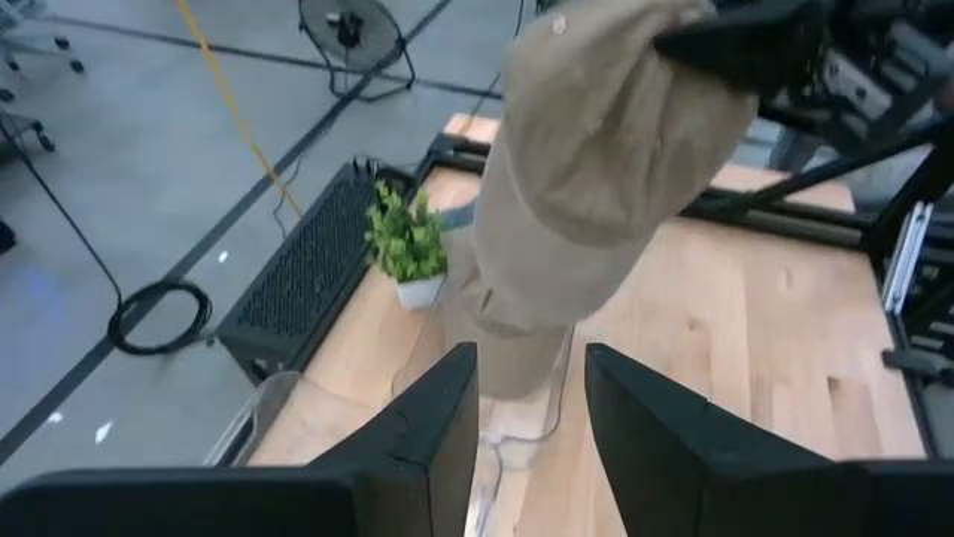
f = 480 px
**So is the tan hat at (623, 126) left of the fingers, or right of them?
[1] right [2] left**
[1]

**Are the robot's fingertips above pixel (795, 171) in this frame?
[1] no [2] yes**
[1]

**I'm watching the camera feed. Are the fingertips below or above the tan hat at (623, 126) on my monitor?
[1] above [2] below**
[2]

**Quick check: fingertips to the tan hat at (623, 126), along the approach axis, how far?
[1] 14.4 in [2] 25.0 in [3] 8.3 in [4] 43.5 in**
[3]

